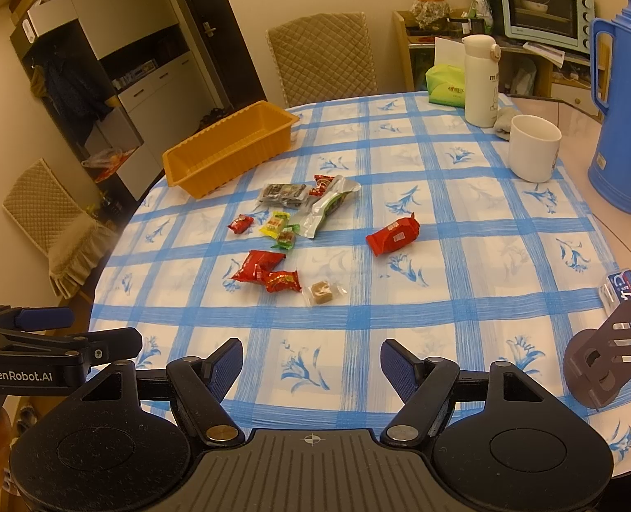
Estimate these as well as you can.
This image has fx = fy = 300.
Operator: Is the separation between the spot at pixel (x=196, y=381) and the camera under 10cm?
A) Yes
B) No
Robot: A
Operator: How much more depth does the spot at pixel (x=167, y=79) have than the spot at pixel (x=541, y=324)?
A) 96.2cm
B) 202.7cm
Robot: B
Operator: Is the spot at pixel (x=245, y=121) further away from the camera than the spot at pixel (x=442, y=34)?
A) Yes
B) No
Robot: B
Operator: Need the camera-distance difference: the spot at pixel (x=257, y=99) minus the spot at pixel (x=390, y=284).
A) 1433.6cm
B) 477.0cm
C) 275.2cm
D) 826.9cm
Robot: C
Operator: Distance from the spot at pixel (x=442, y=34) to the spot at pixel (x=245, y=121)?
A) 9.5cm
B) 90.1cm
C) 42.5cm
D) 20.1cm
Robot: B
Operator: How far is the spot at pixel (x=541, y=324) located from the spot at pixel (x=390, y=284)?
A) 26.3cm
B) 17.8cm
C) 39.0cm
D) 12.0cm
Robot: B
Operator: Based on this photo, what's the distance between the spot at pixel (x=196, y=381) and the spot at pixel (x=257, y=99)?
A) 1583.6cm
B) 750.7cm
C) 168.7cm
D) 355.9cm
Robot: D
